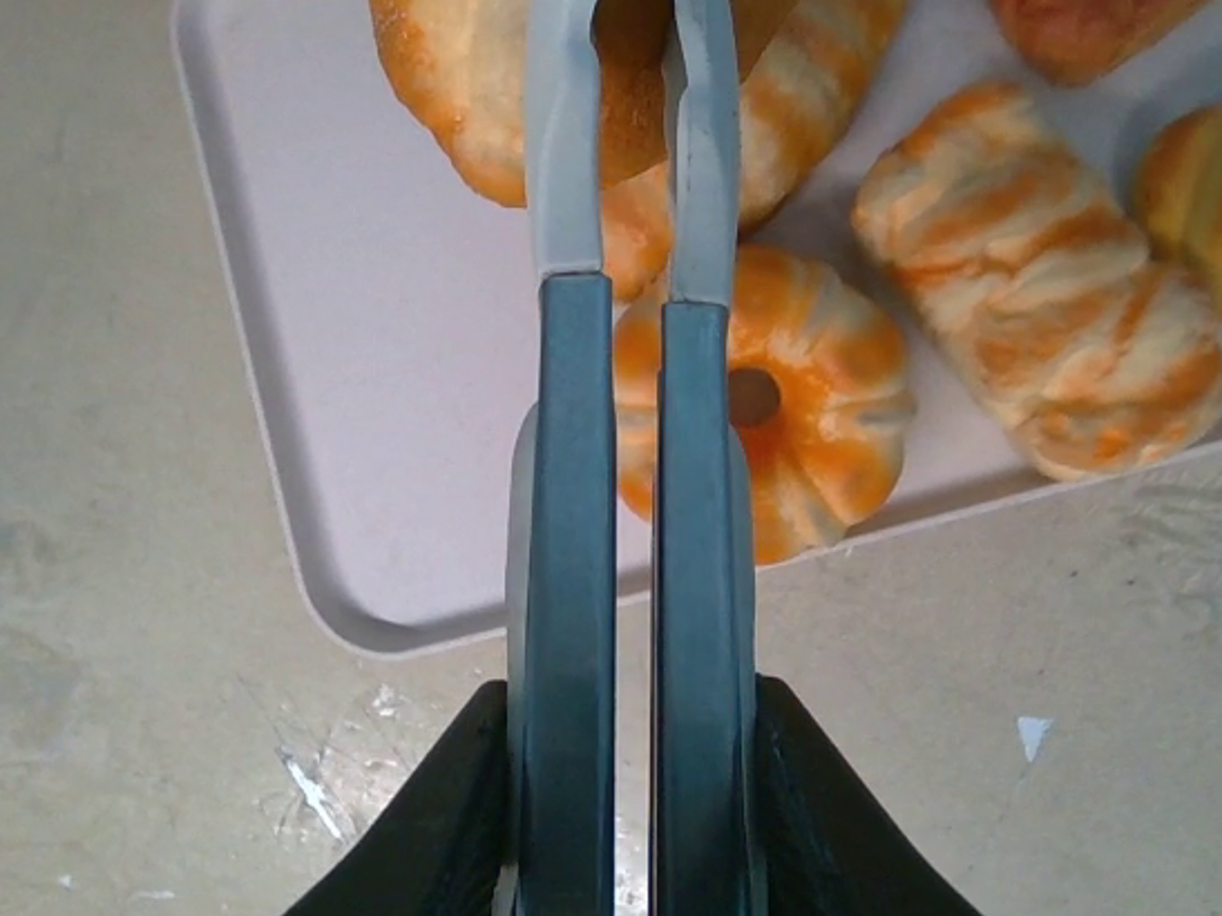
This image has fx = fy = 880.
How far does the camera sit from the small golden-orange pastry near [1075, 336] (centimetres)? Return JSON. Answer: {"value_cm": 22.2}
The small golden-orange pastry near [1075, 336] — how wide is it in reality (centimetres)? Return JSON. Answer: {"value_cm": 5.7}
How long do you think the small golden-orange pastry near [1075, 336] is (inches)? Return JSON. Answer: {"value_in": 4.2}
